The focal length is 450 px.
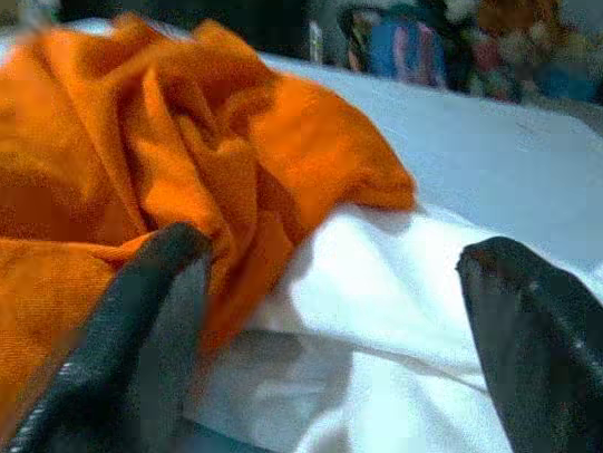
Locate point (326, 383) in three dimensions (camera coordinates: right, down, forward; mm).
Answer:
(9, 54, 155)

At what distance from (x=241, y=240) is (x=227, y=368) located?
0.049 m

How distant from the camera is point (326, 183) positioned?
0.584 ft

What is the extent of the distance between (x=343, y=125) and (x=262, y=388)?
115 mm

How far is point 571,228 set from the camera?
0.355 metres

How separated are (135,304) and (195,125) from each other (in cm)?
11.6

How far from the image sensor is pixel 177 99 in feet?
0.574

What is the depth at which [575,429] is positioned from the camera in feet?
0.205

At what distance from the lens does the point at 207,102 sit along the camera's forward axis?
0.191 m

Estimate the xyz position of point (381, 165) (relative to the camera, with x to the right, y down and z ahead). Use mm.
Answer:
(35, -26, 197)

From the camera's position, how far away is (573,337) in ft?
0.212

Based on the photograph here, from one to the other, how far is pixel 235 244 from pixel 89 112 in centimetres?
6.9

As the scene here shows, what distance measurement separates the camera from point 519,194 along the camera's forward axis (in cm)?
39.5

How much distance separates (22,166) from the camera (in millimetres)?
140

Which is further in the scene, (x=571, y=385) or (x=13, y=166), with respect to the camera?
(x=13, y=166)

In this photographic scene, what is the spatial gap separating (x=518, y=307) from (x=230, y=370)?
112 mm

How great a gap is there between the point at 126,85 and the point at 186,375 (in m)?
0.119

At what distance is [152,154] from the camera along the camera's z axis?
14.8 centimetres

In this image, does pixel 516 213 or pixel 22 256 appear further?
pixel 516 213

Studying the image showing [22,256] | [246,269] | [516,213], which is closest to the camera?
[22,256]

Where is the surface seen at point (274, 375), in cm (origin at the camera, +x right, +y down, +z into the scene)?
(-0.9, 5.3, 15.9)

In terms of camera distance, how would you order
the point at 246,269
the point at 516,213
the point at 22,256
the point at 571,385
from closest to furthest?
the point at 571,385, the point at 22,256, the point at 246,269, the point at 516,213
